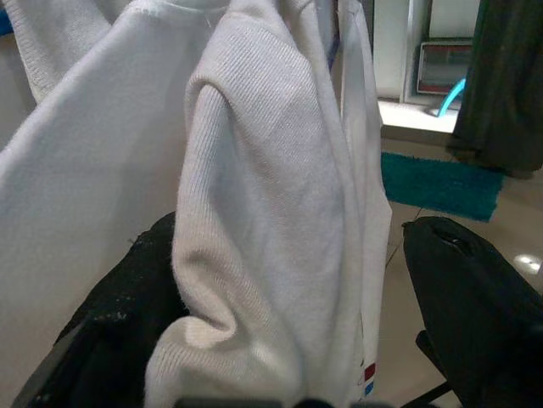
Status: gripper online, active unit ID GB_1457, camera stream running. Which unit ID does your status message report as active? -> The active unit ID is GB_1457.
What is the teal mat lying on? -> The teal mat is lying on the tiled floor.
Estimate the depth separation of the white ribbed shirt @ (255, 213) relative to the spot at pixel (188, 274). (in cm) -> 2.5 cm
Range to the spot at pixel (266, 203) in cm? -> 9.8 cm
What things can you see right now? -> I can see a white ribbed garment, a teal mat on a tiled floor, a bright blue tube or cable, and black gripper fingers.
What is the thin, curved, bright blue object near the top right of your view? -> A tube or cable
